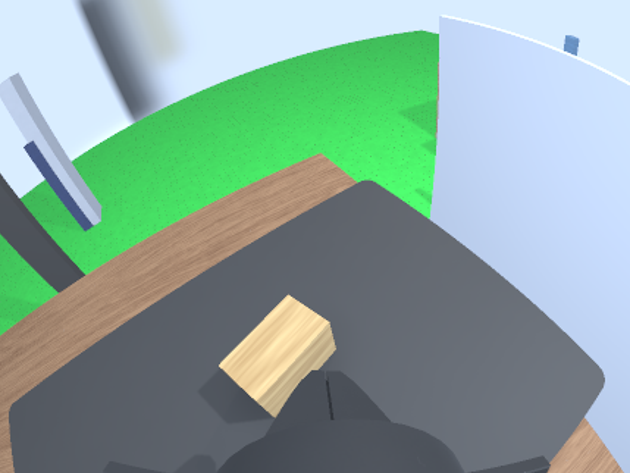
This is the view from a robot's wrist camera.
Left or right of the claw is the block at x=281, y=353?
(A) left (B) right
A
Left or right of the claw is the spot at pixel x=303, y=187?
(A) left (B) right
A
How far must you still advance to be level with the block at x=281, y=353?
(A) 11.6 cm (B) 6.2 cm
A
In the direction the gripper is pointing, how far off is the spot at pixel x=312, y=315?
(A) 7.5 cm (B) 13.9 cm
B
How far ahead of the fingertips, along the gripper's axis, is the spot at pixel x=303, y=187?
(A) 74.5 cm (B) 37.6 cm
B
